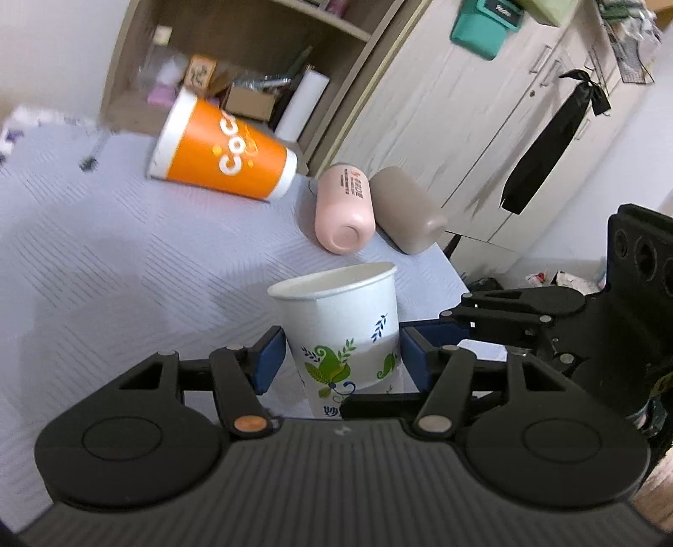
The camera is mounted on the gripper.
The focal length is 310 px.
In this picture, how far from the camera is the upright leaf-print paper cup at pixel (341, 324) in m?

I'd say 0.118 m.

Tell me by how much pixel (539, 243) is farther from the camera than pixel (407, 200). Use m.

Estimated 0.892 m.

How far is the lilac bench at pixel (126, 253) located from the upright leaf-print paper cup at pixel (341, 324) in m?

It comes to 0.173 m.

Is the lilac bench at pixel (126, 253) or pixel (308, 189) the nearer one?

the lilac bench at pixel (126, 253)

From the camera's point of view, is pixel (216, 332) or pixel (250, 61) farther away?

pixel (250, 61)

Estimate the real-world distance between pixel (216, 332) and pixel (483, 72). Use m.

I get 0.726 m.

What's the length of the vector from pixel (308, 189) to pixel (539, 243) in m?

About 1.319 m.

